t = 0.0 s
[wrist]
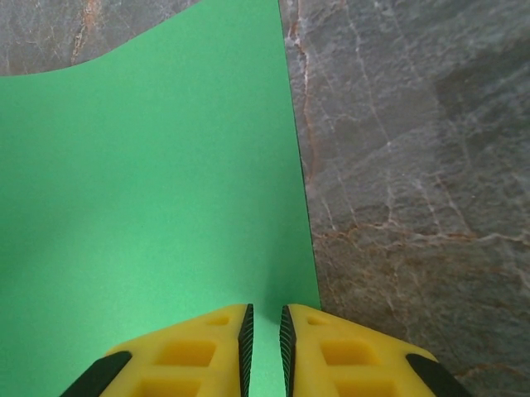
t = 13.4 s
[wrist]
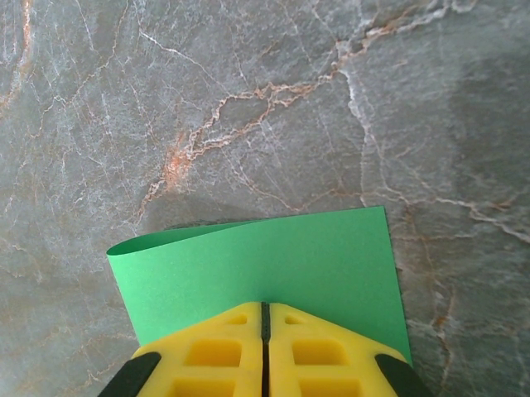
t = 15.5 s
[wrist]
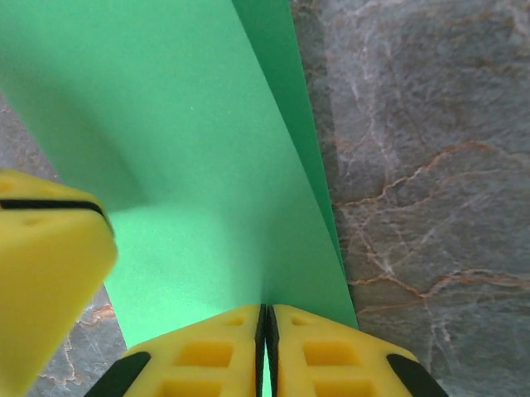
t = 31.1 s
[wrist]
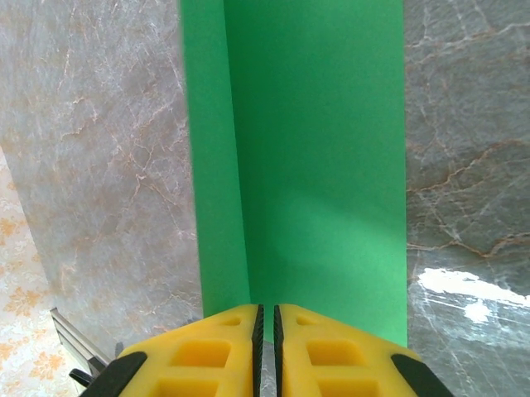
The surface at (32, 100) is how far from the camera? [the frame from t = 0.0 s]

14.6 centimetres.

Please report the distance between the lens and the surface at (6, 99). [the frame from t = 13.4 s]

17.6 centimetres.

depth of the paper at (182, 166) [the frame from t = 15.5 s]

8.8 centimetres.

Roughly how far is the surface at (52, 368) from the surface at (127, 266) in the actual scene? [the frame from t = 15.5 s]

11.8 centimetres.

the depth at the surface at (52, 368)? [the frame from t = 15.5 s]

17.7 centimetres.

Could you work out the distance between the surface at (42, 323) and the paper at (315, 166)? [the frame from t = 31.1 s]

71.1 centimetres.

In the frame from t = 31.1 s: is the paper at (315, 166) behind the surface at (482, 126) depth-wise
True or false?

True.

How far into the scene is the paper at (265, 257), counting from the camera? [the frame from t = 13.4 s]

8.6 centimetres.

